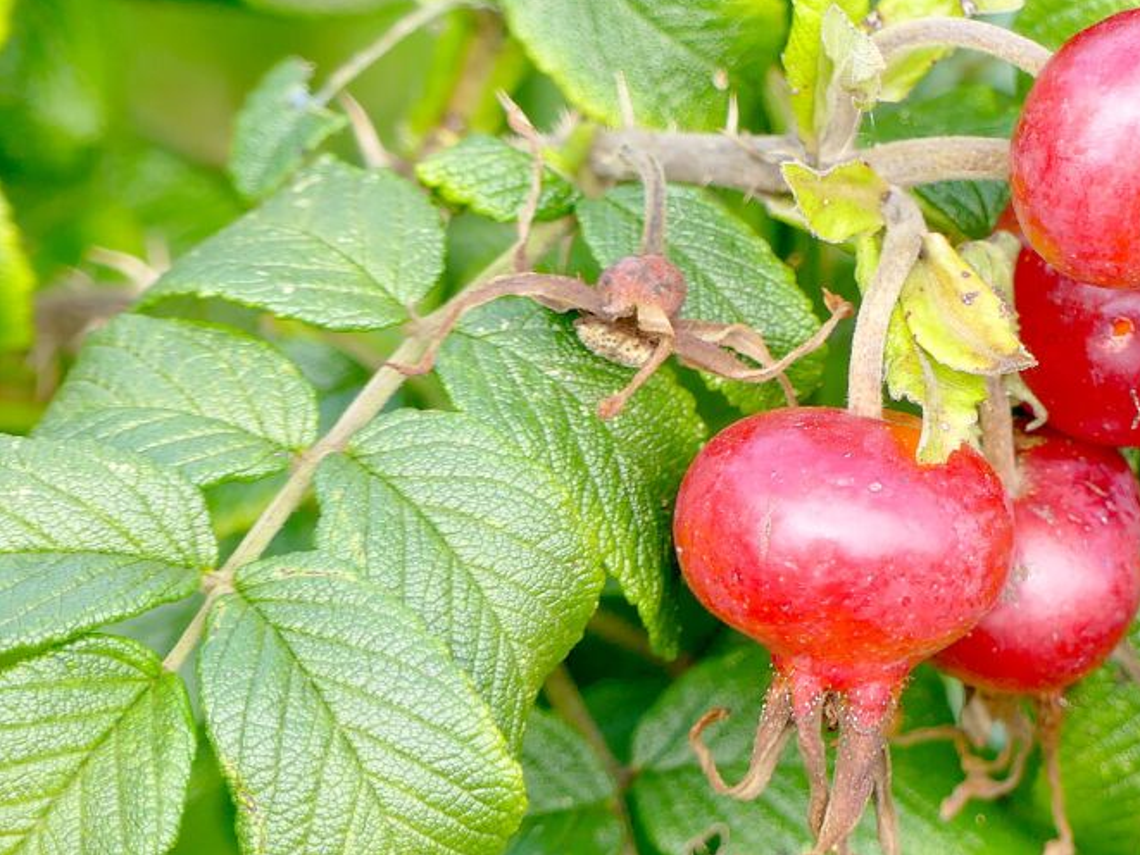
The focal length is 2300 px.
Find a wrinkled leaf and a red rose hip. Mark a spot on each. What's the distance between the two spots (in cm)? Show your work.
Wrinkled leaf: at (583, 445), depth ≈ 18.2 cm
Red rose hip: at (837, 581), depth ≈ 16.3 cm
Offset across the image ≈ 2.2 cm
Depth offset = 18.2 − 16.3 = 1.9 cm
Straight-line distance = √(offset across the image² + depth offset²) = √(2.2² + 1.9²) = 2.9 cm
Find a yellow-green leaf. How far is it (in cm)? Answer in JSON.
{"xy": [837, 199], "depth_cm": 17.7}
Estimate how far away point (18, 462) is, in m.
0.171
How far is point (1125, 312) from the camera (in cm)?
17.8
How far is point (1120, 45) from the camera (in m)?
0.164
